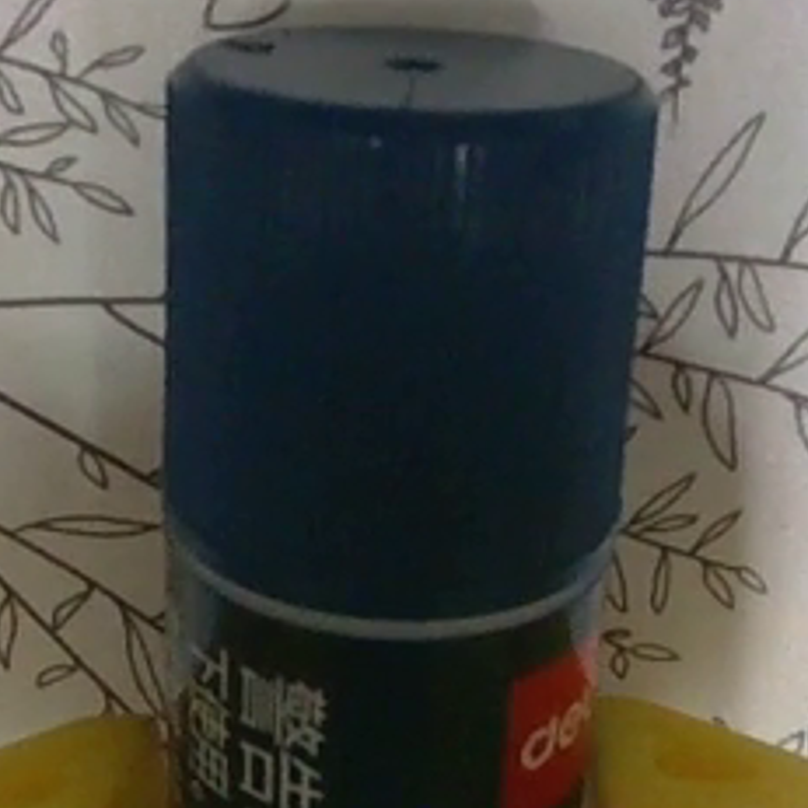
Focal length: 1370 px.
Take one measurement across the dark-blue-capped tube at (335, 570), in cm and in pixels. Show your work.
True size: about 2.2 cm
Endpoints: (173, 568), (600, 574)
Size in pixels = sqrt((600 - 173)^2 + (574 - 568)^2) = 427 px
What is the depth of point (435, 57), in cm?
7.2
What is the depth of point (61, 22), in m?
0.082
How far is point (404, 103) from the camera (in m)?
0.062
